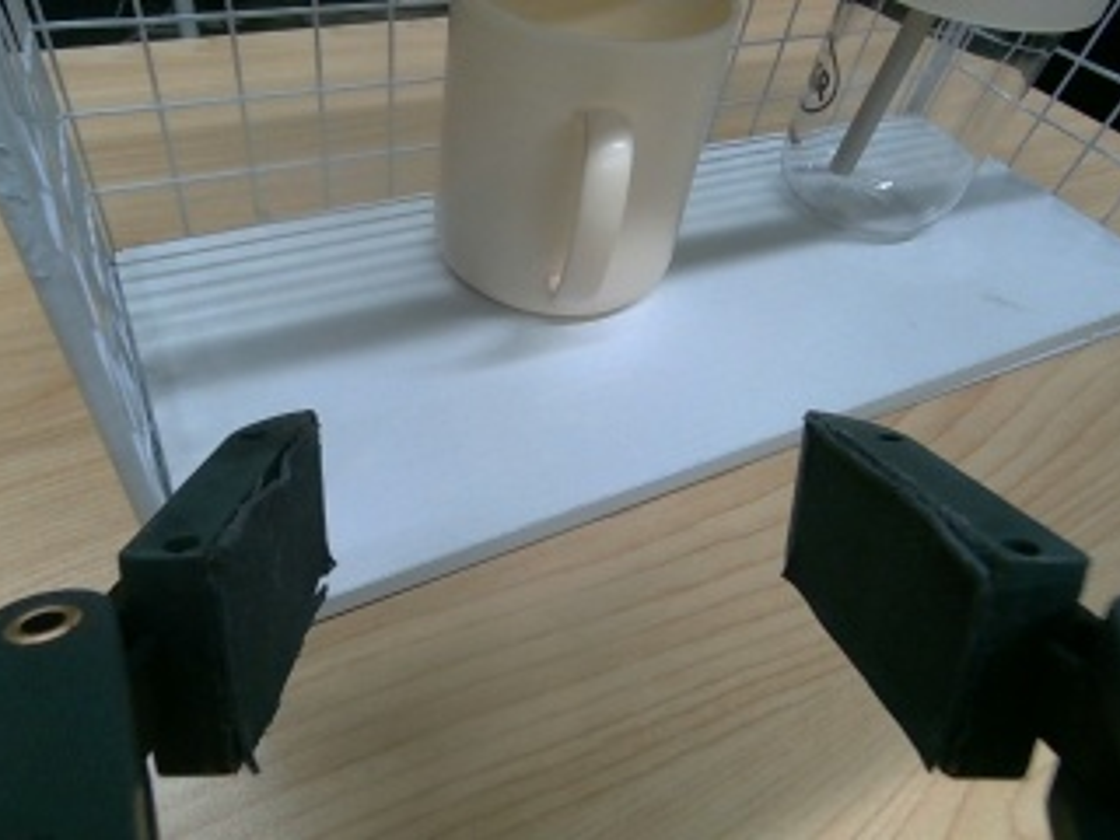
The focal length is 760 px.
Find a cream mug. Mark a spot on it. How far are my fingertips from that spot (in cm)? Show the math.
Where the fingertips would meet: at (547, 470), depth ~ 11.4 cm
Cream mug: at (586, 148), depth ~ 18.3 cm
Ahead = object depth - fingertip depth = 18.3 - 11.4 = 6.9 cm
Right of the fingertips ~ 1.5 cm
Down from the fingertips ~ -7.3 cm
Straight-line distance = sqrt(ahead**2 + right**2 + down**2) = sqrt(6.9**2 + 1.5**2 + (-7.3)**2) = 10.2 cm
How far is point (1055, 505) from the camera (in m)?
0.242
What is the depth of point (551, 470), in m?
0.213
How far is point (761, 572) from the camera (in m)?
0.215
